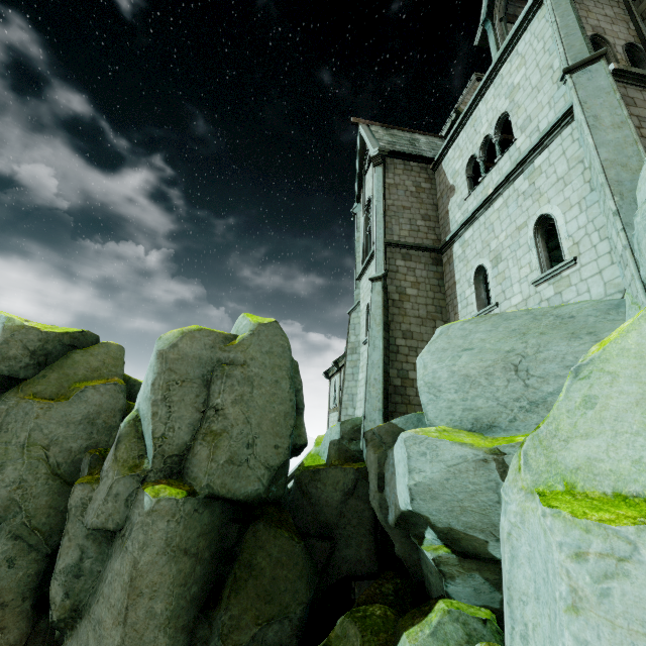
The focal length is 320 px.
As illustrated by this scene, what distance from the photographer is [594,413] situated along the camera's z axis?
240cm

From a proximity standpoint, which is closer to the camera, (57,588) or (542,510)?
(542,510)

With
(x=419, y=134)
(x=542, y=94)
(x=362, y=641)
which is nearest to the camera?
(x=362, y=641)

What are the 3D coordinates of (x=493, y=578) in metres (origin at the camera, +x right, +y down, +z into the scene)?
(3.25, 4.90, 6.18)

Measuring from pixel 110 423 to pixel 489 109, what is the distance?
705 inches

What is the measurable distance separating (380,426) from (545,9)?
14541 mm

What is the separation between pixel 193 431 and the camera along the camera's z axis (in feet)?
26.9

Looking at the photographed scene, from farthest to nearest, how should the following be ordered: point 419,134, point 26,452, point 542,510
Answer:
point 419,134 > point 26,452 > point 542,510

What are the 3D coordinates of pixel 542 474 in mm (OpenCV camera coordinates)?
(1610, 1114, 2369)

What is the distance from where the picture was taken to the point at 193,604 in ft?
23.2

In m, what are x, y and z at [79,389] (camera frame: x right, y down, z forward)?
(-6.96, 1.89, 9.23)

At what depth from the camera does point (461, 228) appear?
46.0 ft

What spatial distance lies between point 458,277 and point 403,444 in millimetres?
9524

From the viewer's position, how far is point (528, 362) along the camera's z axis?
701 centimetres

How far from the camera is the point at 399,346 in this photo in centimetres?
1384

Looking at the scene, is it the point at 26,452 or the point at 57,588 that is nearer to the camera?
the point at 57,588

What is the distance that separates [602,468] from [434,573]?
644 centimetres

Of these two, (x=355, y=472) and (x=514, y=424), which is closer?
(x=514, y=424)

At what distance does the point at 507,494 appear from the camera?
8.38 feet

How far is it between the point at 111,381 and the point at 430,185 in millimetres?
16992

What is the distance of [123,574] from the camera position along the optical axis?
21.4 feet

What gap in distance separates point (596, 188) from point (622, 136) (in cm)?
113

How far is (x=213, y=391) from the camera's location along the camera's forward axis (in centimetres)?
859
